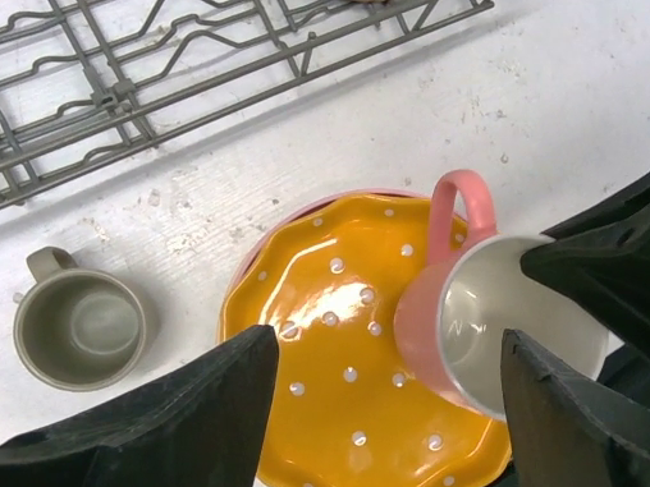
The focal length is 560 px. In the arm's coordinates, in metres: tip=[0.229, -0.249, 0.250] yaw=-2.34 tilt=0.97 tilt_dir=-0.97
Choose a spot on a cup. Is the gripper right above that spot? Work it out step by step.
Cup: pixel (87, 318)
Going straight down, the gripper lands at: (311, 318)
Offset right in the image ≈ -0.132 m
Offset up in the image ≈ -0.001 m
Image right, in the arm's axes = (cos(yaw), sin(yaw)) = (cos(-2.34), sin(-2.34)) = (-0.696, -0.718)
Image up, in the arm's axes = (-sin(yaw), cos(yaw)) = (0.718, -0.696)
Move = offset right * image right + offset up * image up = -0.132 * (-0.696, -0.718) + (-0.001) * (0.718, -0.696) = (0.091, 0.095) m
New position = tip + move = (0.229, -0.249) + (0.091, 0.095) = (0.320, -0.154) m
Distance to move = sqrt(0.091^2 + 0.095^2) = 0.132 m
Lined up (within 0.02 m)? 0.132 >= 0.02, so no
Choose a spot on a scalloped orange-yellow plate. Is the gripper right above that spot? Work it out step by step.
Scalloped orange-yellow plate: pixel (376, 453)
Going straight down, the gripper lands at: (311, 318)
Offset right in the image ≈ 0.040 m
Offset up in the image ≈ -0.081 m
Image right, in the arm's axes = (cos(yaw), sin(yaw)) = (cos(-2.34), sin(-2.34)) = (-0.696, -0.718)
Image up, in the arm's axes = (-sin(yaw), cos(yaw)) = (0.718, -0.696)
Move = offset right * image right + offset up * image up = 0.040 * (-0.696, -0.718) + (-0.081) * (0.718, -0.696) = (-0.086, 0.028) m
New position = tip + move = (0.229, -0.249) + (-0.086, 0.028) = (0.143, -0.221) m
Distance to move = sqrt((-0.086)^2 + 0.028^2) = 0.090 m
Lined up (within 0.02 m)? 0.090 >= 0.02, so no
